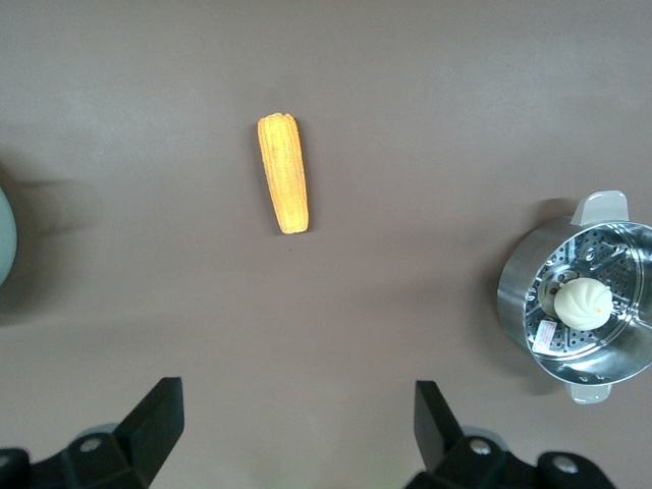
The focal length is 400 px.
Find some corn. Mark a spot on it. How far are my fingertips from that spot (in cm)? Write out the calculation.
Where the fingertips would meet: pixel (302, 389), depth: about 16.4 cm
Corn: pixel (277, 127), depth: about 49.0 cm
Ahead = object depth - fingertip depth = 49.0 - 16.4 = 32.6 cm
Right of the fingertips: about -5.3 cm
Down from the fingertips: about -20.7 cm
Straight-line distance = sqrt(ahead^2 + right^2 + down^2) = sqrt(32.6^2 + (-5.3)^2 + (-20.7)^2) = 39.0 cm
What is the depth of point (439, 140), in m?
0.550
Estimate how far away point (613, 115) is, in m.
0.560
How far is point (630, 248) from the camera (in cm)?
56.9
